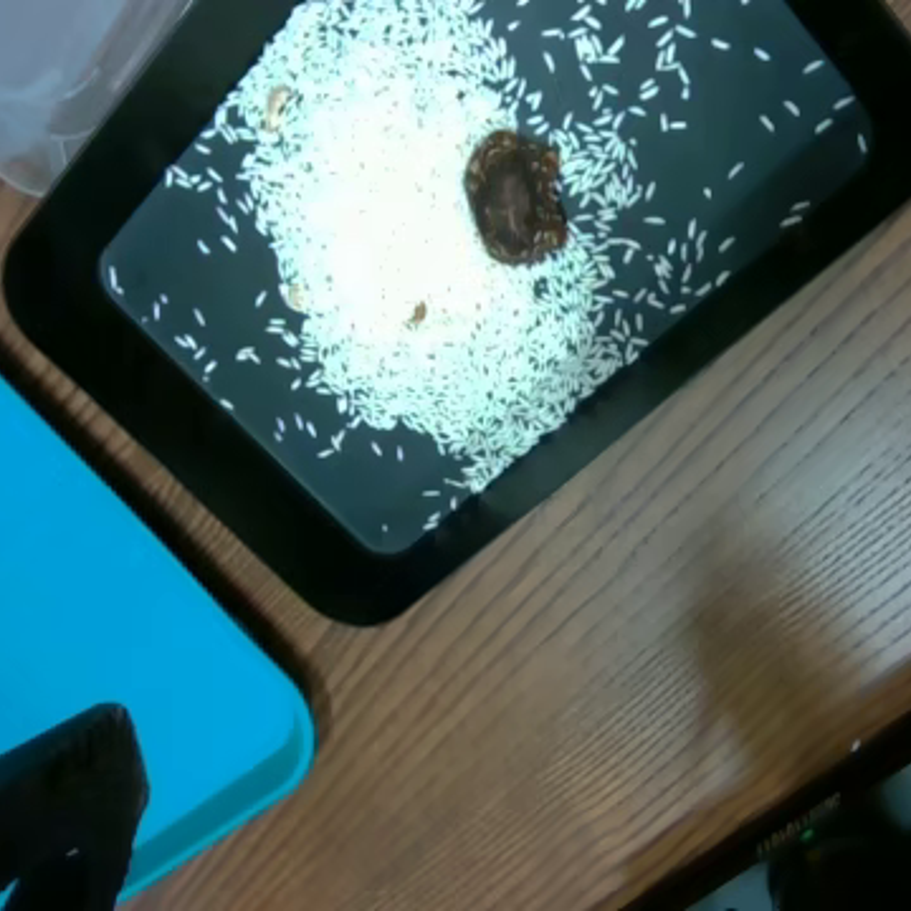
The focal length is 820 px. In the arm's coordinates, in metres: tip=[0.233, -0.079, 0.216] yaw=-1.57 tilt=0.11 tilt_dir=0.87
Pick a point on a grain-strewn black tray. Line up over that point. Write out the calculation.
Grain-strewn black tray: pixel (330, 520)
Where the gripper would land: (584, 335)
Offset right in the image ≈ -0.104 m
Offset up in the image ≈ -0.081 m
Image right, in the arm's axes = (cos(yaw), sin(yaw)) = (cos(-1.57), sin(-1.57)) = (0.001, -1.000)
Image up, in the arm's axes = (-sin(yaw), cos(yaw)) = (1.000, 0.001)
Move = offset right · image right + offset up · image up = -0.104 · (0.001, -1.000) + (-0.081) · (1.000, 0.001) = (-0.081, 0.104) m
Goal = tip + move = (0.233, -0.079) + (-0.081, 0.104) = (0.152, 0.025) m
Length of the move = √((-0.081)² + 0.104²) = 0.132 m
Already lined up (within 0.02 m)? 0.132 ≥ 0.02, so no
